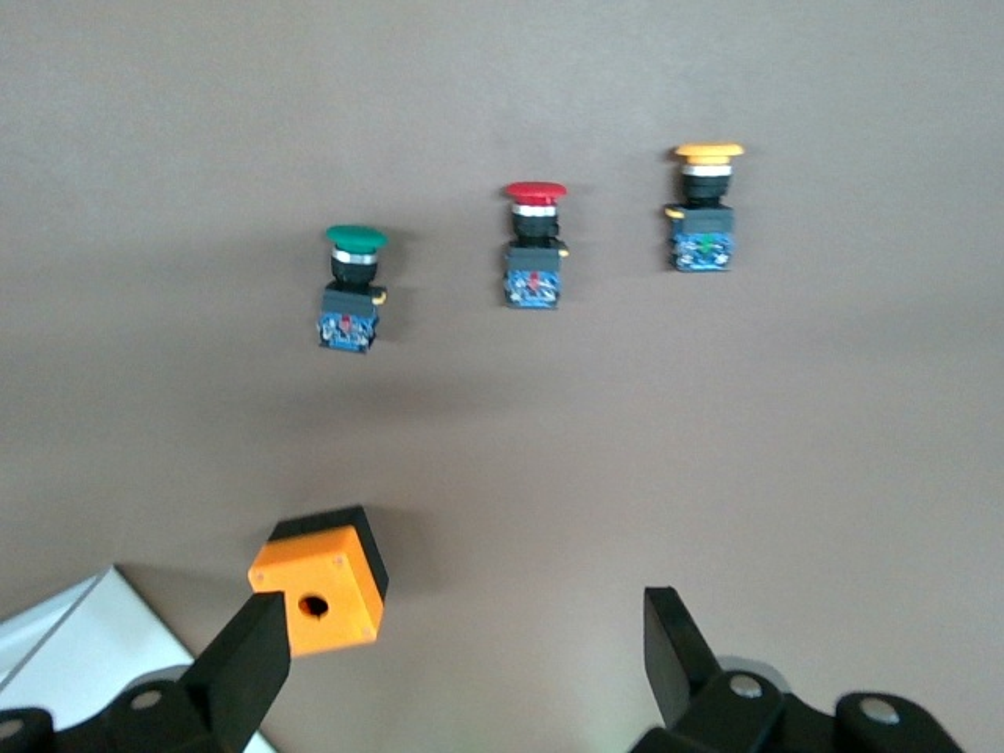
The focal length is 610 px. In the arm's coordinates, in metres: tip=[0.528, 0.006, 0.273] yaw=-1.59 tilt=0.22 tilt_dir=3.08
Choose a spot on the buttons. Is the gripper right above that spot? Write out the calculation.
Buttons: pixel (534, 251)
Where the gripper would land: (488, 334)
Offset right in the image ≈ 0.031 m
Offset up in the image ≈ 0.061 m
Image right, in the arm's axes = (cos(yaw), sin(yaw)) = (cos(-1.59), sin(-1.59)) = (-0.019, -1.000)
Image up, in the arm's axes = (-sin(yaw), cos(yaw)) = (1.000, -0.019)
Move = offset right × image right + offset up × image up = 0.031 × (-0.019, -1.000) + 0.061 × (1.000, -0.019) = (0.060, -0.032) m
New position = tip + move = (0.528, 0.006) + (0.060, -0.032) = (0.588, -0.026) m
Length of the move = √(0.060² + (-0.032)²) = 0.068 m
Lined up (within 0.02 m)? 0.068 ≥ 0.02, so no
